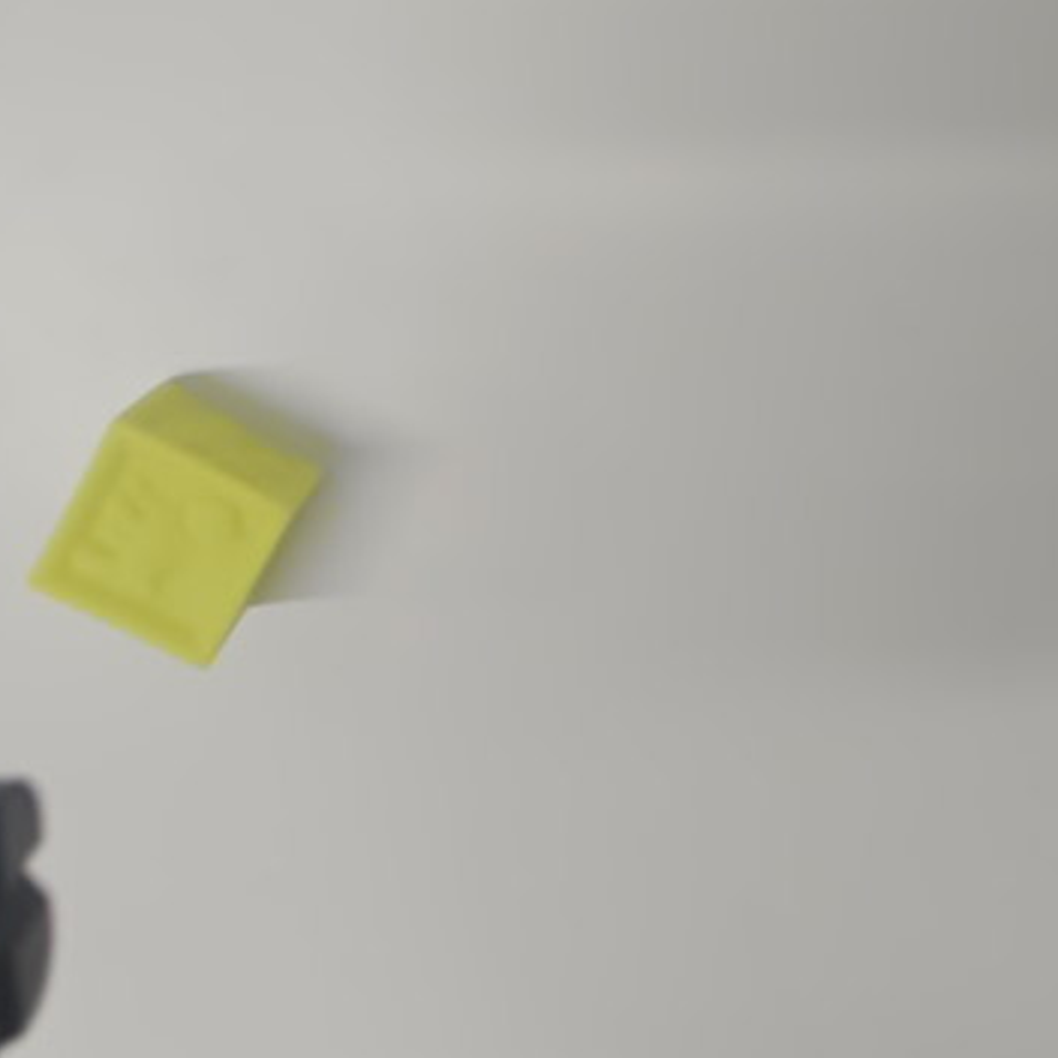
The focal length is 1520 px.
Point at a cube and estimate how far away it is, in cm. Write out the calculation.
Location: (175, 521)
Endpoints: (117, 624), (236, 418)
Apparent span = √((236 - 117)² + (624 - 418)²) = 238 px
True span ≈ 6.9 cm
Distance from the camera = focal length × true span / apparent span = 1520 × 6.9 / 238 = 44.1 cm
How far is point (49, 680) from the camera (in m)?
0.477
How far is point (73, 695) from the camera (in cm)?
47.9
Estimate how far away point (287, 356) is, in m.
0.461
